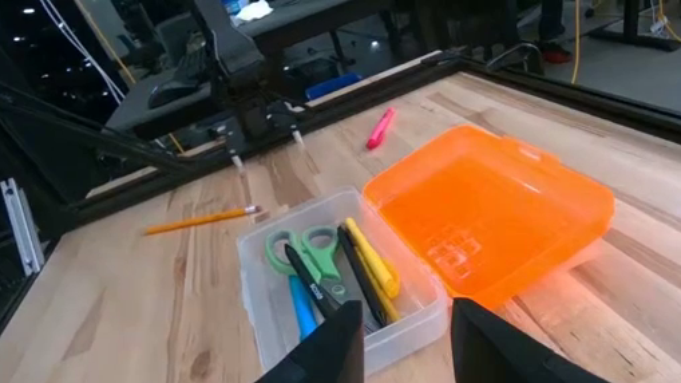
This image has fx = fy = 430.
Input: Which side of the frame should the arm head for if it wants to touch the lid: right or left?
Output: Right.
Input: If this photo were printed on thin paper and held up to a light, would the lid look to the left or right of the yellow pen at (x=387, y=276) when seen from the back?
Output: Left.
Input: If you read the image row by row starting at the bottom edge, which of the blue pen at (x=304, y=316) or the green-handled scissors comes up first?
Output: The blue pen.
Input: If you crop this photo a little at a time from the top edge, which of the yellow pen at (x=387, y=276) or the lid gets cut off first?
Output: The lid.
